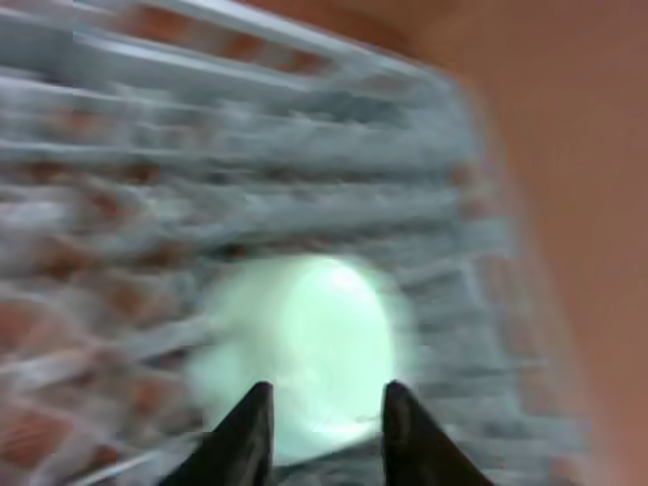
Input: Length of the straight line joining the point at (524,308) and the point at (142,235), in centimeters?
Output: 33.1
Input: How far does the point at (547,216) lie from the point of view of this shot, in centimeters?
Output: 53.1
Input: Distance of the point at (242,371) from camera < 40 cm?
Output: yes
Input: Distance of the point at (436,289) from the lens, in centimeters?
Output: 39.8
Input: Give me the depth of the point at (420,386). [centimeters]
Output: 35.7
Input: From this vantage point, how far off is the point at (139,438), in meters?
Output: 0.213
